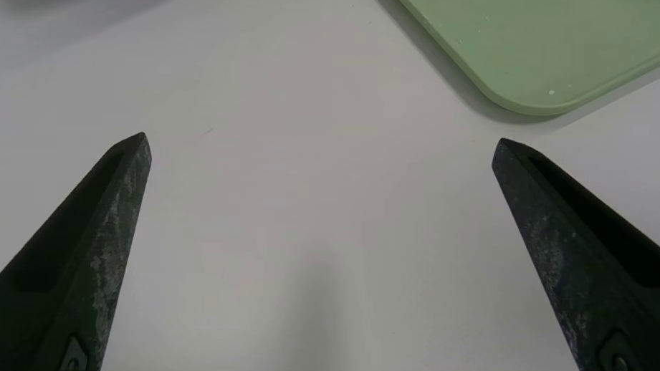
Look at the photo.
Q: How distant is the green tray seen at (516, 42) from point (437, 329)? Reply in plain English.
A: I'd say 17.2 centimeters.
Q: How distant is point (282, 214) from point (222, 212)? Reply in plain English.
A: I'd say 3.3 centimeters.
Q: How distant is point (59, 333) from point (489, 121)? Reply in plain English.
A: I'd say 23.5 centimeters.
Q: How distant is point (51, 297) from point (526, 16)? Reply in plain English.
A: I'd say 29.4 centimeters.
